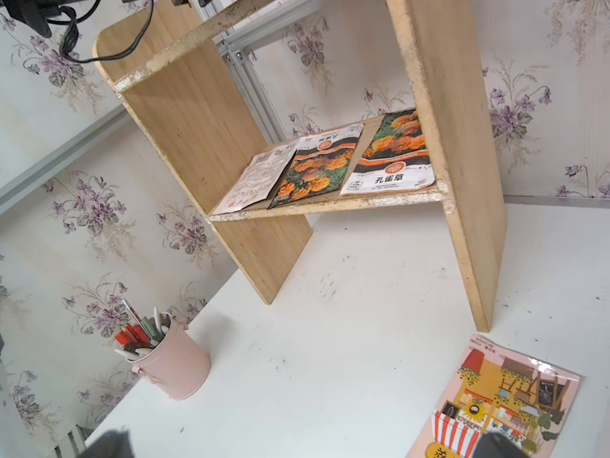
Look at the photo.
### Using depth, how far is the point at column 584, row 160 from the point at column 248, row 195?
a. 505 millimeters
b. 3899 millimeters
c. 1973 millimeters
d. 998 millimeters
a. 505 millimeters

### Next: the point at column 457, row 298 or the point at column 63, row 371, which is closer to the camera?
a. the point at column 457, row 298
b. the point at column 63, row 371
a. the point at column 457, row 298

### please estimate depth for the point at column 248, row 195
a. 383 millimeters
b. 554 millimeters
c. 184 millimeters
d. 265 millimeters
b. 554 millimeters

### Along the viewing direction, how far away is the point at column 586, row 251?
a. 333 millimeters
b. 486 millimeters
b. 486 millimeters

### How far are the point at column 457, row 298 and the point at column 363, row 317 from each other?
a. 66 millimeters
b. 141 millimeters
b. 141 millimeters

